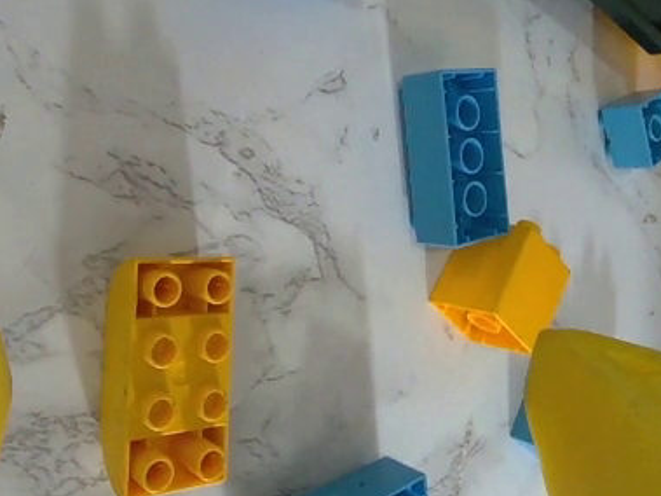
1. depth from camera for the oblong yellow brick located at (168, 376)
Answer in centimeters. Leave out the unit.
18.4
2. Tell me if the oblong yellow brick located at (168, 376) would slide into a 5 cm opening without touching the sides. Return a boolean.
True
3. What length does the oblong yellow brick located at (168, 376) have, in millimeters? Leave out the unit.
61
